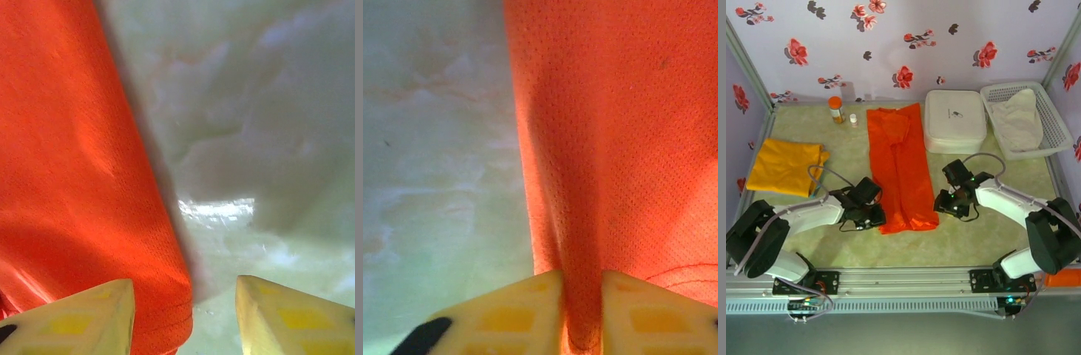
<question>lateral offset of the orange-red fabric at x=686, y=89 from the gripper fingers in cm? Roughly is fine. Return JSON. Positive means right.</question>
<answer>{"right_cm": 3}</answer>
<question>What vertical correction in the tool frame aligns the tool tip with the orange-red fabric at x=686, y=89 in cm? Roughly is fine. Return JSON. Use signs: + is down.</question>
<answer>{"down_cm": -5}</answer>
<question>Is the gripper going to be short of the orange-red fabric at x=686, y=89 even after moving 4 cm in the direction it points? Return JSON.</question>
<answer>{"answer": false}</answer>
